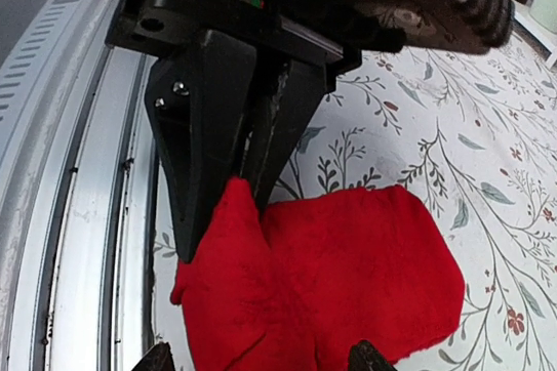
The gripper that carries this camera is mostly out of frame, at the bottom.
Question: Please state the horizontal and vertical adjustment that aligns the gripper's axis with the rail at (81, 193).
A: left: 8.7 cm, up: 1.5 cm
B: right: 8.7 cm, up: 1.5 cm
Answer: A

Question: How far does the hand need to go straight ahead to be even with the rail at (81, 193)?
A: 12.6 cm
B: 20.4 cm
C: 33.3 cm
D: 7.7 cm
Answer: D

